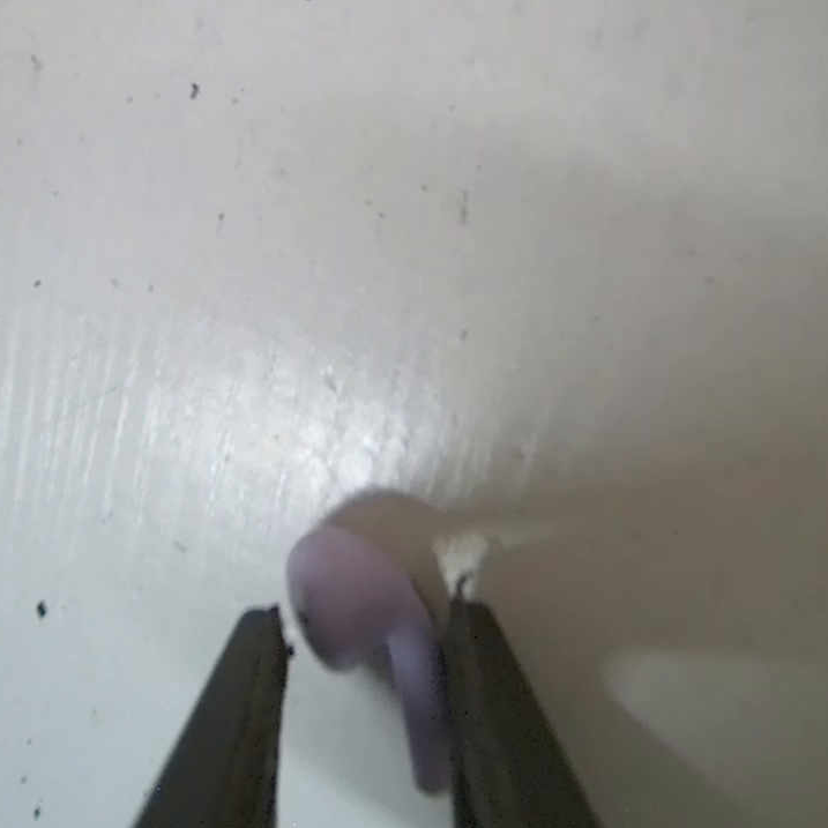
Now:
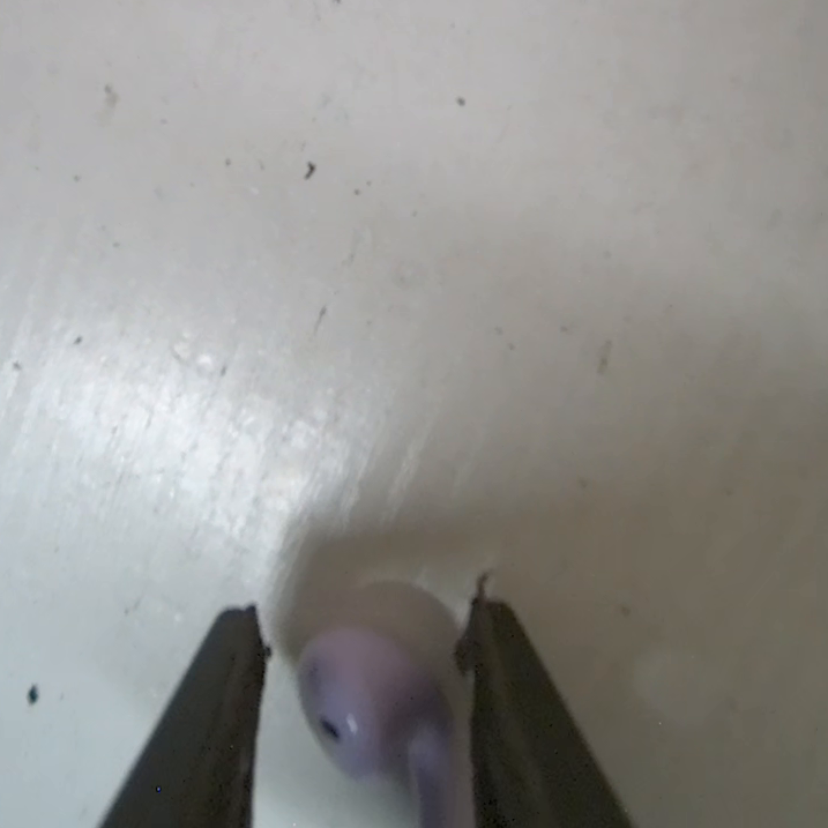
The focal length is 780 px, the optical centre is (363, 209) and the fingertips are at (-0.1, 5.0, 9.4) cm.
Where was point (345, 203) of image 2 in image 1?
[226, 113]
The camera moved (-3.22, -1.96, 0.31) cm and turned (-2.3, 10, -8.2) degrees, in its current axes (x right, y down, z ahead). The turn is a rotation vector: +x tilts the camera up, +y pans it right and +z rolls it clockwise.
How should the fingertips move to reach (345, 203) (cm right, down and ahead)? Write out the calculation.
Same point in image 1: (226, 113)
Lens distortion: small
Without the rotation = (226, 113) rotated by (2.3, -10, 8.2) degrees = (97, 46)
Parallax in x = 97 − 345 = -248 px
Pixels from centre = 97 − 363 = -266 px
Depth = (focal length × move right − pixels from centre × move ahead) ÷ parallax = (780 × (-3.22) − (-266) × 0.31) ÷ (-248) = (-2511.6 − (-82.46)) ÷ (-248) = -2429.14 ÷ (-248) = 9.8 cm
Right of the camera = (x − centre x) × depth ÷ focal length = (345 − 363) × 9.8 ÷ 780 = -0.2 cm
Down from the camera = (y − centre y) × depth ÷ focal length = (203 − 209) × 9.8 ÷ 780 = -0.1 cm
Offset = (right, down, depth) − fingertips = (-0.2, -0.1, 9.8) − (-0.1, 5.0, 9.4) = (-0.1, -5.1, 0.4) cm
Between the fingers? no
